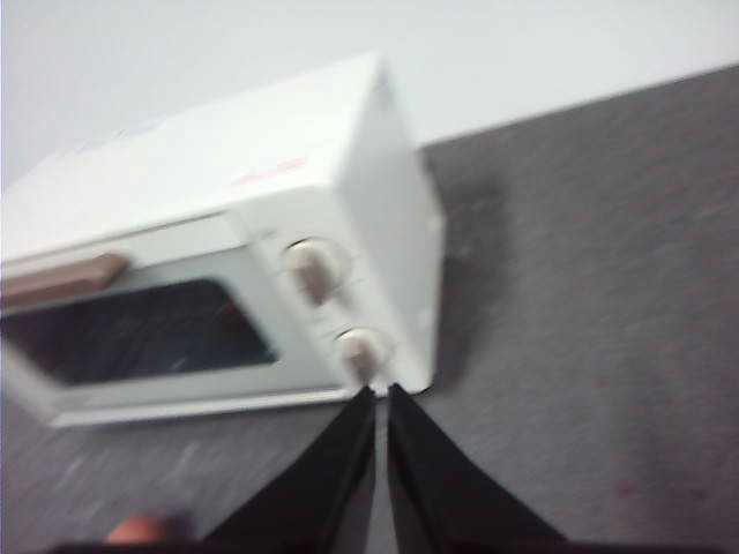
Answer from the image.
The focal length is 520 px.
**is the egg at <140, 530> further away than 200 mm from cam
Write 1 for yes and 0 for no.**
1

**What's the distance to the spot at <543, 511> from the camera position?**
301 mm

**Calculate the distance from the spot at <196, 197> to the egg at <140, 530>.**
230 mm

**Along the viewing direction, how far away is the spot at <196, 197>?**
301 mm

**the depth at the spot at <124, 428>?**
474 mm

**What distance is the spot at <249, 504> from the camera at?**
74 mm

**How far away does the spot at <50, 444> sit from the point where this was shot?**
490 mm

